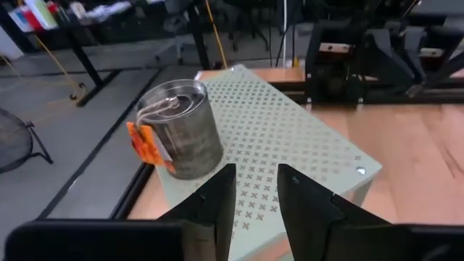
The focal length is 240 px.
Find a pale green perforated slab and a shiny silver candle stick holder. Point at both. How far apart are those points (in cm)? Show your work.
Pale green perforated slab: at (291, 138), depth ≈ 29.8 cm
Shiny silver candle stick holder: at (181, 130), depth ≈ 22.9 cm
Difference in the image plane ≈ 12.4 cm
Depth difference = 29.8 − 22.9 = 6.9 cm
Total distance = √(difference in the image plane² + depth difference²) = √(12.4² + 6.9²) = 14.2 cm
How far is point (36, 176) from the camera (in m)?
1.792
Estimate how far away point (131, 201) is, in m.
0.421
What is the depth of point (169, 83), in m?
0.277
